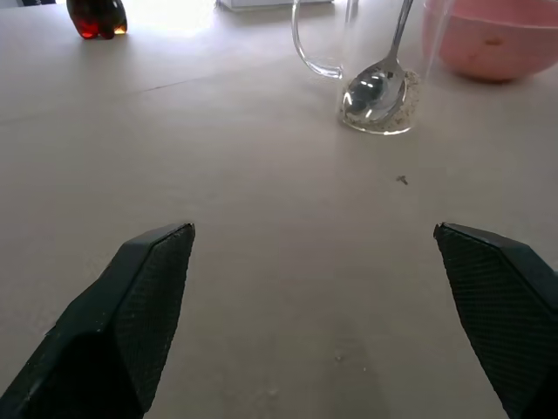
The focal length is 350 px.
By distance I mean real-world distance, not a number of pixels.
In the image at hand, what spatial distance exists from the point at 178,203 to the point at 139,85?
0.536ft

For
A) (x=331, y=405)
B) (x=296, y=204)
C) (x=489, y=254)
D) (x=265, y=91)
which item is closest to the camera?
(x=489, y=254)

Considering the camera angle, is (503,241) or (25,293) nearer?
(503,241)

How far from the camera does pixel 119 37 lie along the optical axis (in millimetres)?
394

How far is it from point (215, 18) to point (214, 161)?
0.335 metres

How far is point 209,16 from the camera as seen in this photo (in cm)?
47.2

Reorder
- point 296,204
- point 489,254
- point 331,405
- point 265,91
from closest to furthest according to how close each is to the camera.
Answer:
1. point 489,254
2. point 331,405
3. point 296,204
4. point 265,91

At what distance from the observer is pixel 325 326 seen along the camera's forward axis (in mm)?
134

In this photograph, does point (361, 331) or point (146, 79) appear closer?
point (361, 331)

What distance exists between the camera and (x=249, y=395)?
114mm

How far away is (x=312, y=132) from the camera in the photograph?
251 millimetres

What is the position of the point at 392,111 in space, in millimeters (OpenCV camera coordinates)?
(75, -68, 244)

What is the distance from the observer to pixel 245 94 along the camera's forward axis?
0.292 metres

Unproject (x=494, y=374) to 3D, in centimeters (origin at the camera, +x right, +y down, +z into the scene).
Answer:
(4.5, 3.6, 7.5)

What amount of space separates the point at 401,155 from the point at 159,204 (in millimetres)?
157

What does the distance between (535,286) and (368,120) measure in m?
0.204

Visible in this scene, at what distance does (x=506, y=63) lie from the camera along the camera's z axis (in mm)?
291

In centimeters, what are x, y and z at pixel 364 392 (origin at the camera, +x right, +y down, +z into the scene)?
(2.6, 6.2, 11.5)

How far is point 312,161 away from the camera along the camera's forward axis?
0.730ft

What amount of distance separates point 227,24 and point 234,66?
6.00 inches

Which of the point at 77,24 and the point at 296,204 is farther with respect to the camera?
the point at 77,24

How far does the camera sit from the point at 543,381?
6.1cm

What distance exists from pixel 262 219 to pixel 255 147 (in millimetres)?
71
